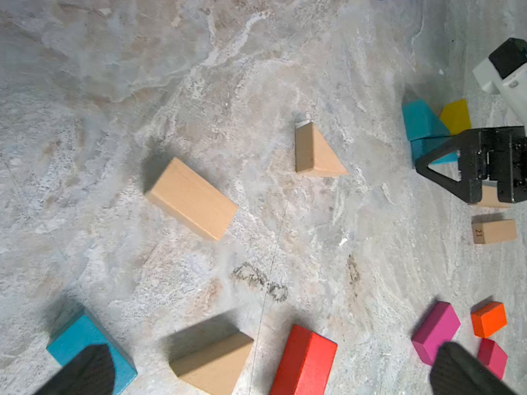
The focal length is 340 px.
Align with the red block at column 304, row 370: left or right? right
Forward gap along the gripper's axis between gripper tips and the red block at column 304, row 370? (in centimeters) A rough figure will do. Leave out the unit. 10
Exercise: find the lateral displacement from the fingertips to the pink cube at column 437, row 331. (in centimeters) A rough figure will do. Leave out the unit. Count left as positive. -18
Advance the TCP 10 cm along its approach direction: would it remain short of the pink cube at column 437, row 331? yes
